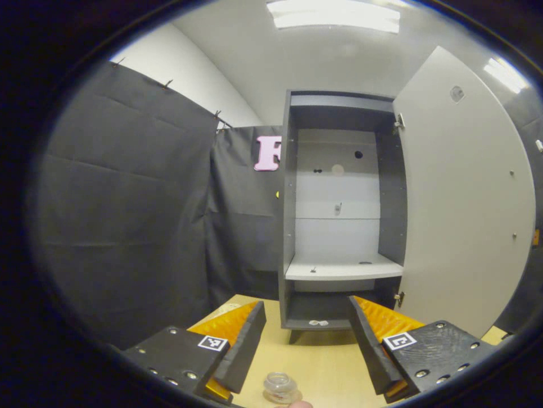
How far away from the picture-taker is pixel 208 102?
4.959ft

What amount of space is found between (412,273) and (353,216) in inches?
14.92

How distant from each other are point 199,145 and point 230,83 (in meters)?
1.537

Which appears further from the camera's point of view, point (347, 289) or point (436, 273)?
point (347, 289)

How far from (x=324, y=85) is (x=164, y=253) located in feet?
8.708

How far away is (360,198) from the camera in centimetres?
67.5

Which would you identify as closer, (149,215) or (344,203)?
(344,203)

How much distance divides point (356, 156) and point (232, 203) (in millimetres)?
784

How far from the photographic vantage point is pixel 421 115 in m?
0.279

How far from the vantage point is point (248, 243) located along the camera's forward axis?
106.6 centimetres

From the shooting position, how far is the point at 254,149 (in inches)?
49.57

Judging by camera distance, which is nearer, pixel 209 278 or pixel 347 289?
pixel 347 289

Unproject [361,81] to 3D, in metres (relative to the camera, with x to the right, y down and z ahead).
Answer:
(1.078, -1.852, 1.637)

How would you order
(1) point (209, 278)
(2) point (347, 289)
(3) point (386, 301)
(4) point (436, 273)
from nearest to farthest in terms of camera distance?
(4) point (436, 273) < (3) point (386, 301) < (2) point (347, 289) < (1) point (209, 278)

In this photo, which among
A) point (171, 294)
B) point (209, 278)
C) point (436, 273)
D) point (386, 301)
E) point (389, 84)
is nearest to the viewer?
point (436, 273)

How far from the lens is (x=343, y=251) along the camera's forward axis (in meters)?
0.669

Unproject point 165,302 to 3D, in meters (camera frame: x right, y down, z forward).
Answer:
(-0.642, 0.618, 0.758)

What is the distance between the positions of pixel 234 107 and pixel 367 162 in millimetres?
1978

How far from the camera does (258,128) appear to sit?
4.291 feet

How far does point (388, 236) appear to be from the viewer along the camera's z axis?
54.6cm

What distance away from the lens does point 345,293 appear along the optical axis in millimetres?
620

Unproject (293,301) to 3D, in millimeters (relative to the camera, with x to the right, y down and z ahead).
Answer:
(72, 428, 602)

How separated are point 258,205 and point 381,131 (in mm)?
828
